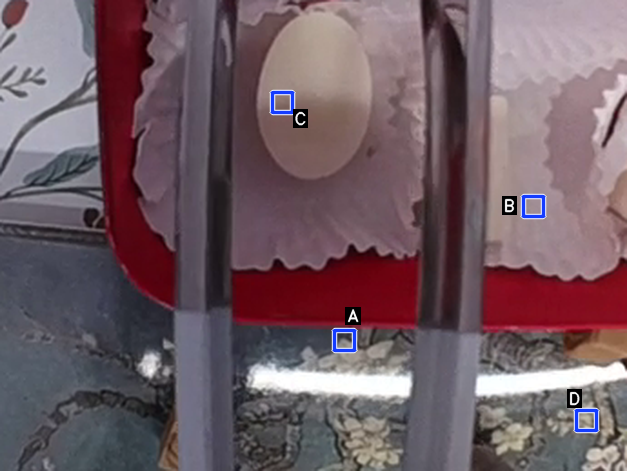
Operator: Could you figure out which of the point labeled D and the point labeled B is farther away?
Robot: It's the point labeled D.
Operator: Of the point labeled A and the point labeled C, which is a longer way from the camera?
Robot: The point labeled A is farther.
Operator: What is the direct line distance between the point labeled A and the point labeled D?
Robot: I'd say 3.9 inches.
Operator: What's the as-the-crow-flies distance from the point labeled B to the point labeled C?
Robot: Straight line: 2.7 inches.
